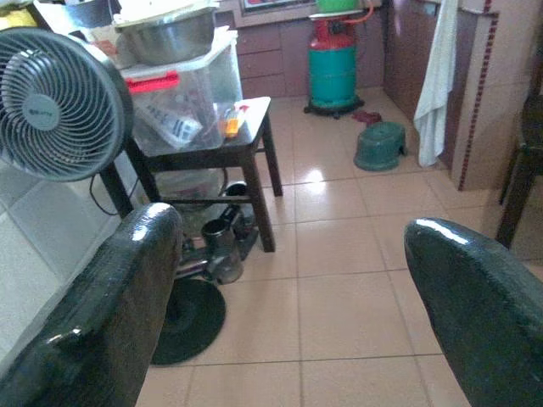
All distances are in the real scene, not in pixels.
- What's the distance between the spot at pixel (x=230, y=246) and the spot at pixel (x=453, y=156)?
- My estimate is 97.0 centimeters.
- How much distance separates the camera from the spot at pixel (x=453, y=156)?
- The depth is 139.1 centimeters.
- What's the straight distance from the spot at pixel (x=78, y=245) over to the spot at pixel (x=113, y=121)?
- The distance is about 47.7 centimeters.
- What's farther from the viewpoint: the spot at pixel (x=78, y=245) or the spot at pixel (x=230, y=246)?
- The spot at pixel (x=230, y=246) is further.
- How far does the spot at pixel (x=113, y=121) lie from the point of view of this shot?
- About 59.4 centimeters.
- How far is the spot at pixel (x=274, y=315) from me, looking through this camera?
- Estimated at 102.8 centimeters.
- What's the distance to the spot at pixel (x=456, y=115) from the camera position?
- Somewhere near 130.0 centimeters.
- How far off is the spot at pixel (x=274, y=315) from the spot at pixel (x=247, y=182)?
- 40.7 centimeters or so.
